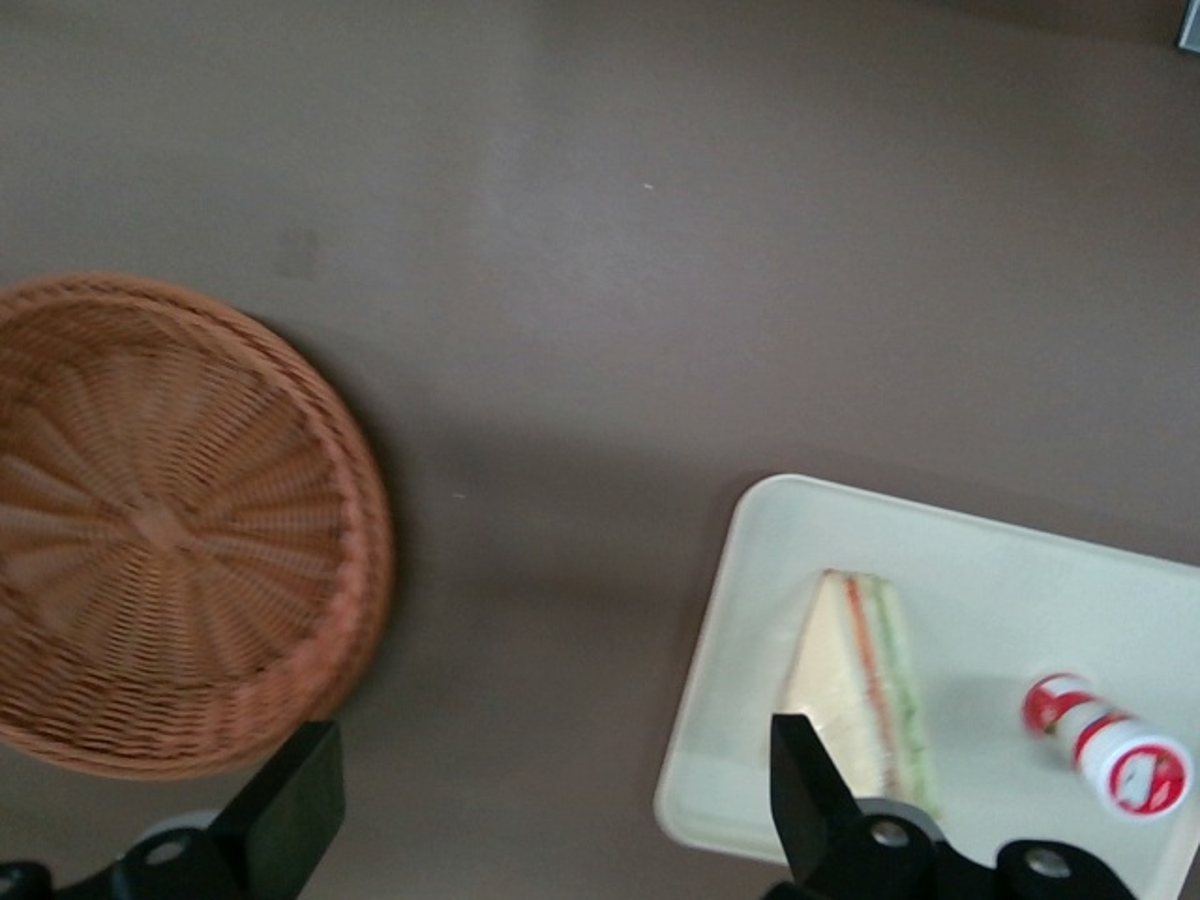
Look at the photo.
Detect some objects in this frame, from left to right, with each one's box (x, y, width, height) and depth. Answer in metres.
- brown wicker basket: [0, 274, 392, 504]; 0.453 m
- white plastic tray: [656, 476, 544, 424]; 0.477 m
- white red bottle: [1022, 673, 170, 148]; 0.404 m

